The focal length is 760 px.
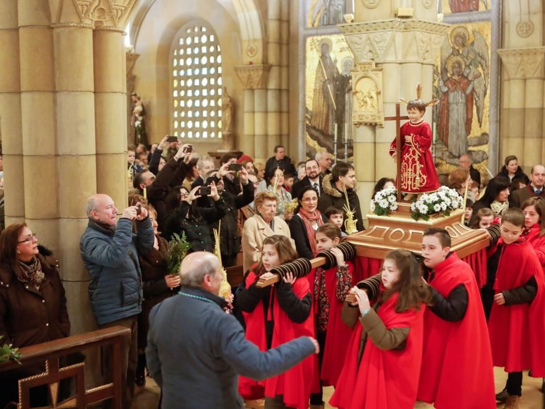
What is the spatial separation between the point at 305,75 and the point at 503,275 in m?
11.1

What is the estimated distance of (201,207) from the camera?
699 centimetres

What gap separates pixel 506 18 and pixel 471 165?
9.34 feet

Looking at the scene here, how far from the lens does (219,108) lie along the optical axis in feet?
61.3

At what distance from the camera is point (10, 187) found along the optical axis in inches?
243

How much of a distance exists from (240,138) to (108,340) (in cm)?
1286

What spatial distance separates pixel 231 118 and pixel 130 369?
1231cm

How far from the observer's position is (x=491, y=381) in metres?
5.18

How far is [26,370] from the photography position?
17.1 ft

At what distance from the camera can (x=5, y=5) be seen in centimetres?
603

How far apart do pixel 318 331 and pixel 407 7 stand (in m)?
5.98

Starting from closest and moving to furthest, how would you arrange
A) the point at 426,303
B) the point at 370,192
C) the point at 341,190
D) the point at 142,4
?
the point at 426,303, the point at 341,190, the point at 370,192, the point at 142,4

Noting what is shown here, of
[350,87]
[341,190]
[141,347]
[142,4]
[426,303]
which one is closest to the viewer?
[426,303]

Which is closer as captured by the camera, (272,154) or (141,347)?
(141,347)

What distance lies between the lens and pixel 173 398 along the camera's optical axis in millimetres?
3811

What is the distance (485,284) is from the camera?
6.21 meters

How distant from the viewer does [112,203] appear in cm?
562

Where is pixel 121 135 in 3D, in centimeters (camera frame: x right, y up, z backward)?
(-126, 57, -627)

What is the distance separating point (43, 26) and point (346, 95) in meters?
10.6

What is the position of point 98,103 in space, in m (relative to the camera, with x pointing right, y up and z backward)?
(-1.40, 0.81, -6.09)

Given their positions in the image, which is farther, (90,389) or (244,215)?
(244,215)

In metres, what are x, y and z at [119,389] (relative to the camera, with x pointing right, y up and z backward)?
(-1.10, -1.33, -5.45)

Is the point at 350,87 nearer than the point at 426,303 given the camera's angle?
No
